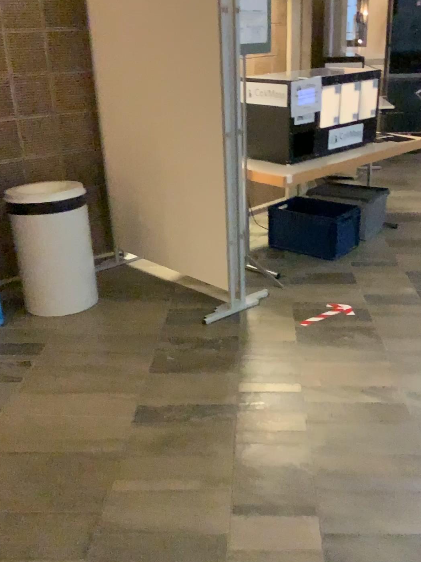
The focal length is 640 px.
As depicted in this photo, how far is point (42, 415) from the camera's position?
2.85 metres

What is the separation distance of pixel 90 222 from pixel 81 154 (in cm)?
49

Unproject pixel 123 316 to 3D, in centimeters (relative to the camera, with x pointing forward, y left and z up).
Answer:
(383, 52, -21)

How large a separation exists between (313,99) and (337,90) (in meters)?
0.33

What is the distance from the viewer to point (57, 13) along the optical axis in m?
4.04

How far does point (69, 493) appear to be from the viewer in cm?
235

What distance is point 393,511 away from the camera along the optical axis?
7.11ft

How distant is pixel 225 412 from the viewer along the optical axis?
2820 millimetres

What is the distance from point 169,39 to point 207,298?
4.98 feet

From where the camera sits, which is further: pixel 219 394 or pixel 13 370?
pixel 13 370

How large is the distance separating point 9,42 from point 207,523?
310 centimetres

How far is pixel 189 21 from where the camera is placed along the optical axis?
336 cm

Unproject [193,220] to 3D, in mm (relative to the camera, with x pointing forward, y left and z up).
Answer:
(3810, 104, 362)

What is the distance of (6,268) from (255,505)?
8.37ft

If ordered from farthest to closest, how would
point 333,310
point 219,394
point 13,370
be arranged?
point 333,310 → point 13,370 → point 219,394

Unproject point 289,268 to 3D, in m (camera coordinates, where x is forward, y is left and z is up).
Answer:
(4.40, -0.54, 0.09)

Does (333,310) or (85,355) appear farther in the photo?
(333,310)

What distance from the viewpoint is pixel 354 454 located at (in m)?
2.48

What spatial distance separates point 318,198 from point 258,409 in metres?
2.45

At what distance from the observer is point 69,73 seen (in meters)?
4.20

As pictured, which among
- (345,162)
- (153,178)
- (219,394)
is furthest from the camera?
(345,162)

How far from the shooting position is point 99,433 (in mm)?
2704

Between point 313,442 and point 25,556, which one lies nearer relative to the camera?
point 25,556
